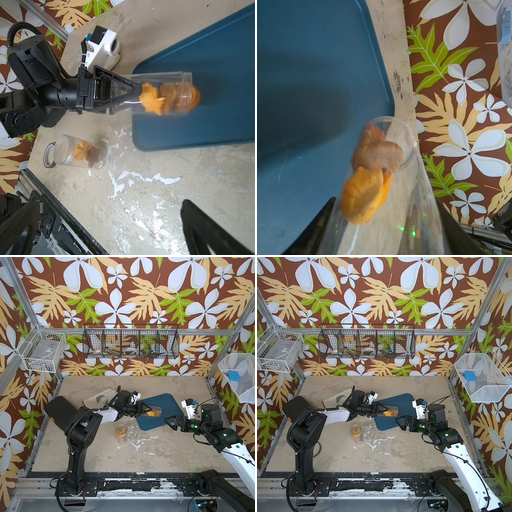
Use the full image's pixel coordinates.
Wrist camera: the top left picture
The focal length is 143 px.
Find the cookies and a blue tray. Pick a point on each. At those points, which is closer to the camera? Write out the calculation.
Cookies: pixel (170, 97), depth ~ 20.7 cm
Blue tray: pixel (236, 88), depth ~ 23.7 cm
Depths: 20.7 < 23.7
Closer: cookies
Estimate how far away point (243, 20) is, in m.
0.255
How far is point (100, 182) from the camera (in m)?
0.382
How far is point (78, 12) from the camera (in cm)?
65.5
